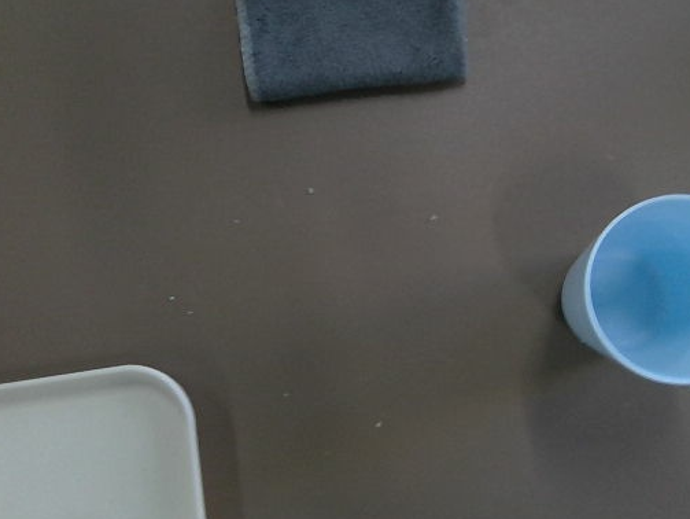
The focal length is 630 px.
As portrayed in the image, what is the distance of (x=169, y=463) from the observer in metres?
0.336

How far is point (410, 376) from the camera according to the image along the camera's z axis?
32.8 centimetres

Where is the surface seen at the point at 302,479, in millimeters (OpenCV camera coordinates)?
(-22, 114, 328)

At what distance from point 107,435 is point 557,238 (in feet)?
0.854

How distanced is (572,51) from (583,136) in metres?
0.048

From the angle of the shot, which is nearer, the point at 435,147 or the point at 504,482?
the point at 504,482

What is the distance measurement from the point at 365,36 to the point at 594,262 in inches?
6.81

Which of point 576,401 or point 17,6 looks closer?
point 576,401

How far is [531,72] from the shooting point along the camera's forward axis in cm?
34.0

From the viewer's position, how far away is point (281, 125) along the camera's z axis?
1.159 ft

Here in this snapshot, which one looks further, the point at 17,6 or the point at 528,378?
the point at 17,6

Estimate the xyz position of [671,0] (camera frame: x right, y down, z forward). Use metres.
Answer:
(0.177, -0.140, 0.335)

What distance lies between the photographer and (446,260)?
333mm

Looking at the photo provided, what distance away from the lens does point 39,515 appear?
34.1cm

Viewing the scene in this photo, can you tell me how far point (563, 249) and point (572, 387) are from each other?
0.236ft

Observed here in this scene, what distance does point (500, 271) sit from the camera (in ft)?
1.081

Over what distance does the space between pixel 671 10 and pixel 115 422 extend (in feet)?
1.219

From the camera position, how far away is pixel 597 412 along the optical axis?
0.315 meters

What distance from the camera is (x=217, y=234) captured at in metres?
0.350

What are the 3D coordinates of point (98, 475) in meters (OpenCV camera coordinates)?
(-0.130, 0.114, 0.340)

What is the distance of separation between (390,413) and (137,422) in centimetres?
13.4

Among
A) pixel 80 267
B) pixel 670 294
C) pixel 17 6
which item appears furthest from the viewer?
pixel 17 6

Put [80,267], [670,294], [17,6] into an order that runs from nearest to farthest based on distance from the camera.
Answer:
[670,294] → [80,267] → [17,6]
